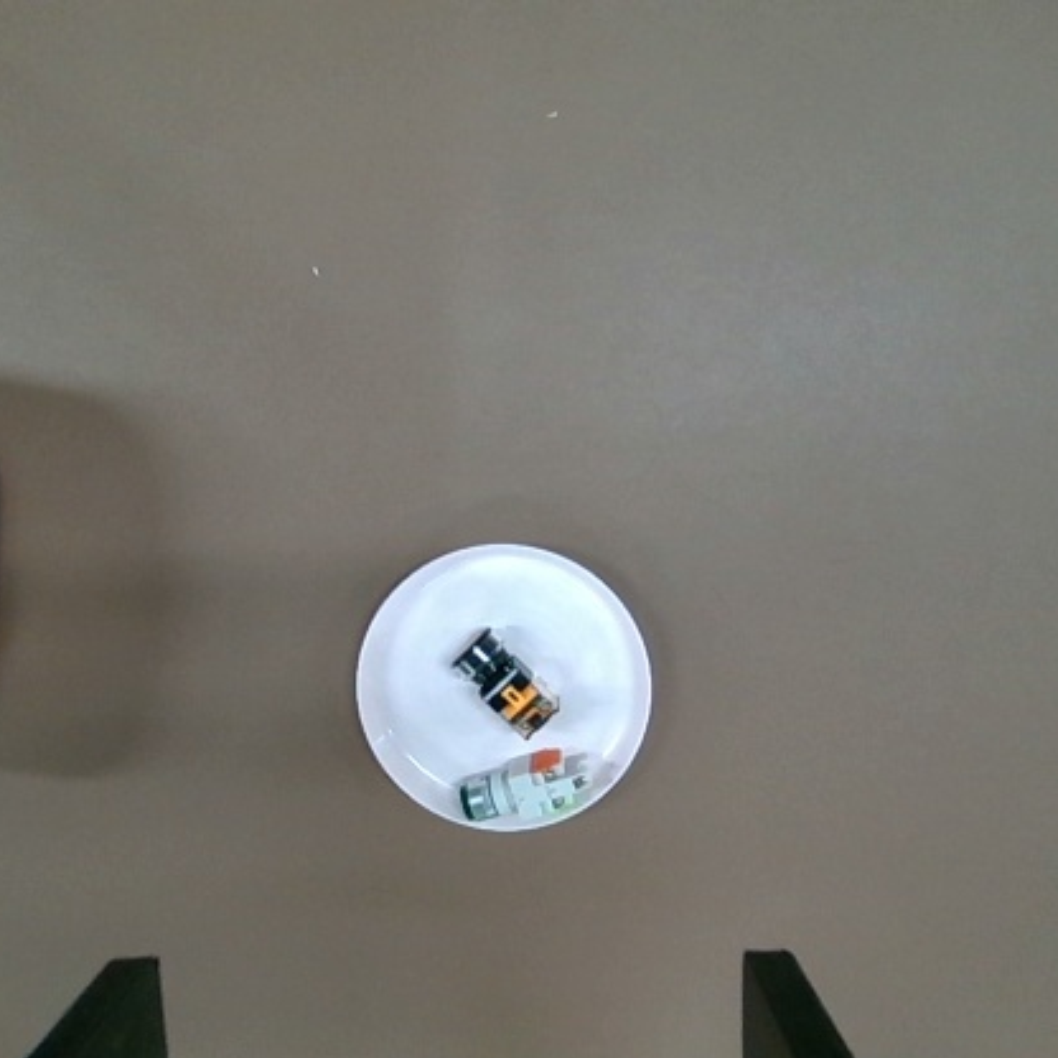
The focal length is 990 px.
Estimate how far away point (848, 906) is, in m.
0.648
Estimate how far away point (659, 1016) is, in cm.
67.0
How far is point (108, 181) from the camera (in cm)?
59.7
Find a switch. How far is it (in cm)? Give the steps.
Location: (512, 680)
Edge pixels: (471, 644), (541, 726)
Size in the image = √((541 - 471)² + (726 - 644)²) = 108 px
True size ≈ 6.6 cm
Distance from the camera = focal length · true size / size in the image = 990 · 6.6 / 108 = 60.5 cm
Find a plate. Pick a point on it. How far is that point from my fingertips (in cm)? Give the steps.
Where the fingertips would meet: pixel (451, 972), depth ≈ 16.4 cm
Plate: pixel (423, 687), depth ≈ 63.5 cm
Forward = object depth - fingertip depth = 63.5 - 16.4 = 47.1 cm
Right of the fingertips ≈ -4.9 cm
Down from the fingertips ≈ -1.2 cm
Straight-line distance = √(forward² + right² + down²) = √(47.1² + (-4.9)² + (-1.2)²) = 47.4 cm
